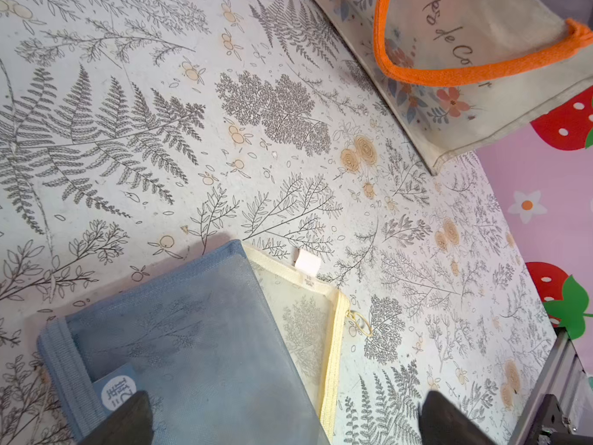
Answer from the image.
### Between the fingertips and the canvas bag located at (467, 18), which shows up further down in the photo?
the fingertips

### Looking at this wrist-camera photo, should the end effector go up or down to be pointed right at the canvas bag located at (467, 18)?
up

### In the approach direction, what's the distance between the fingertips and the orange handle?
0.277 m

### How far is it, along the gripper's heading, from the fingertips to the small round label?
0.034 m

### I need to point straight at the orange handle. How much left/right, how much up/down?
0.162 m right, 0.089 m up

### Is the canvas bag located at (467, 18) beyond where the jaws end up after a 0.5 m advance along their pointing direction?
nope

